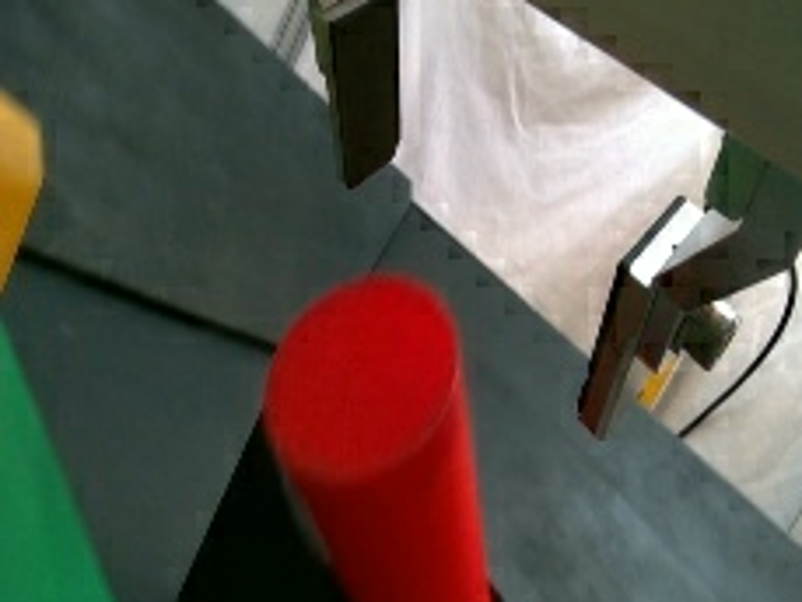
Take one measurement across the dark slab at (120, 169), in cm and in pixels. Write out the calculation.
Physical span ≈ 22.4 cm
Edges: (45, 253), (245, 32)
Span in pixels = sqrt((245 - 45)^2 + (253 - 32)^2) = 298 px
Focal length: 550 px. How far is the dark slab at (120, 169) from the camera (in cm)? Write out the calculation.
Distance from the camera = focal length * physical span / span in pixels = 550 * 22.4 / 298 = 41.3 cm
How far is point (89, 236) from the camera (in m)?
0.344
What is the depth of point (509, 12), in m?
0.769
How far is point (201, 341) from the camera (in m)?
0.398
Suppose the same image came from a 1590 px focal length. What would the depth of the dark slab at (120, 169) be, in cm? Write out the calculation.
Distance from the camera = focal length * physical span / span in pixels = 1590 * 22.4 / 298 = 119.5 cm
